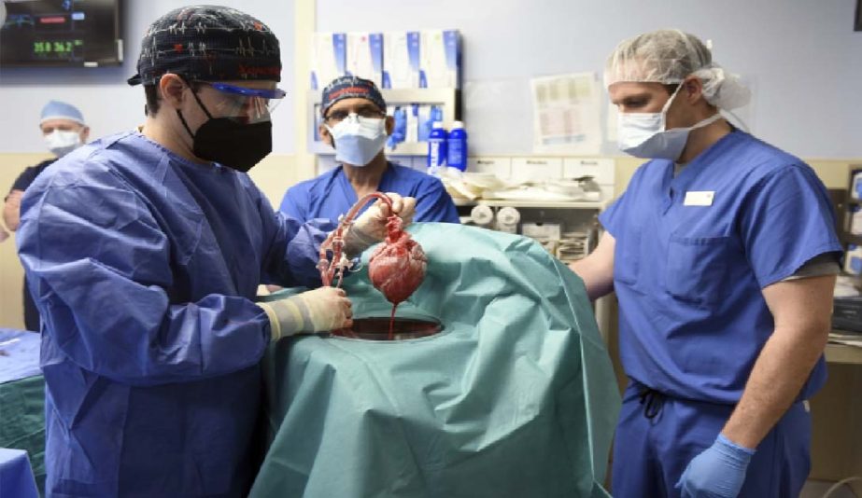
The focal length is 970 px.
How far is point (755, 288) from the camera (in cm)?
180.2
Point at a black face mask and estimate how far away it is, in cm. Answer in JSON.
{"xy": [231, 141], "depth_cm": 151.3}
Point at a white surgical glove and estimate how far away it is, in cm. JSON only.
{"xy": [309, 312], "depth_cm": 145.8}
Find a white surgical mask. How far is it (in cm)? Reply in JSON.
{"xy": [655, 133], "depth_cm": 195.0}
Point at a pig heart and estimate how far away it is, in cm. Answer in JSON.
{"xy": [397, 264], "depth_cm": 153.1}
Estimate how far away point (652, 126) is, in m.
1.958
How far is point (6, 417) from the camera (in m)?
2.407
